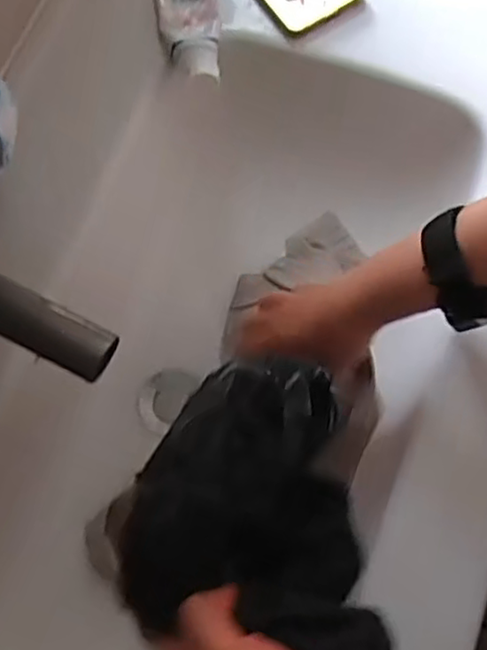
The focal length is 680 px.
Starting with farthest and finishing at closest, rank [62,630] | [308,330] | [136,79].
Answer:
[136,79] → [62,630] → [308,330]

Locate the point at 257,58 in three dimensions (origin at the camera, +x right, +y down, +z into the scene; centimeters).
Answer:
(1.2, -22.7, 57.8)

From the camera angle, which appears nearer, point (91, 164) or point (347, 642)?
point (347, 642)

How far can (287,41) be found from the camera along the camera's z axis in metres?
0.567

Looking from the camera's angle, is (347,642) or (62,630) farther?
(62,630)

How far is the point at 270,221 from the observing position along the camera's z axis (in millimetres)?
653

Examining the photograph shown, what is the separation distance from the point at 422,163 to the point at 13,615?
19.71 inches

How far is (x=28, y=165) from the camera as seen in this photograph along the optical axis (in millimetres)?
637

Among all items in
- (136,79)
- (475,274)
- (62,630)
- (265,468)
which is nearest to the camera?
(265,468)

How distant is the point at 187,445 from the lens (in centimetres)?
32.8

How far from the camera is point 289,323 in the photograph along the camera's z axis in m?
0.491

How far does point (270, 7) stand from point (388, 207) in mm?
200

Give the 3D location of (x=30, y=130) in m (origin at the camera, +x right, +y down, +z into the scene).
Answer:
(-0.194, -0.178, 0.627)

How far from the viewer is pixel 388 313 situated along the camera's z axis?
17.30 inches

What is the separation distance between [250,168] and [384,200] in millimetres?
128

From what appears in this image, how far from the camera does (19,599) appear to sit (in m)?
0.551

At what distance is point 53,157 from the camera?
0.639 meters

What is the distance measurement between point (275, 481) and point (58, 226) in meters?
0.415

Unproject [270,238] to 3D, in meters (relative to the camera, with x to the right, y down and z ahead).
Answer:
(0.027, -0.084, 0.660)

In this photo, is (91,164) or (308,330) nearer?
(308,330)

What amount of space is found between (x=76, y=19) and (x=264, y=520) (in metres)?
0.466

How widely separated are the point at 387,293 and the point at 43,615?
373mm

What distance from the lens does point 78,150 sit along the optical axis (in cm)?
63.9
